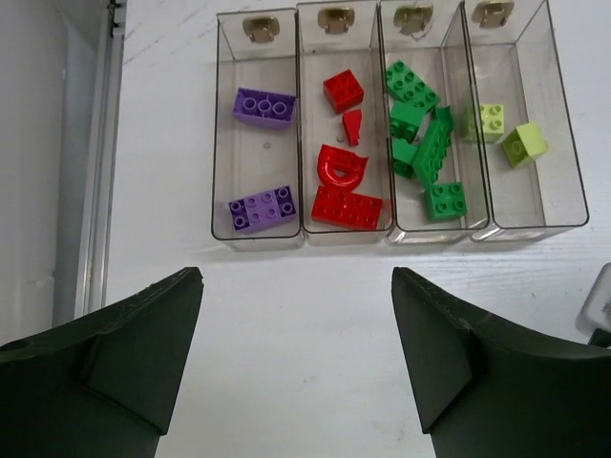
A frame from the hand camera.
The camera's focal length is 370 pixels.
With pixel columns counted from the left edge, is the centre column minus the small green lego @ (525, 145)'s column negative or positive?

negative

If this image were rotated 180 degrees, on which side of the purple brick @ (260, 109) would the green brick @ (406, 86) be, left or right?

left

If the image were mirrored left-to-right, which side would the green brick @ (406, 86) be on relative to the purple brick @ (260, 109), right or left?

left

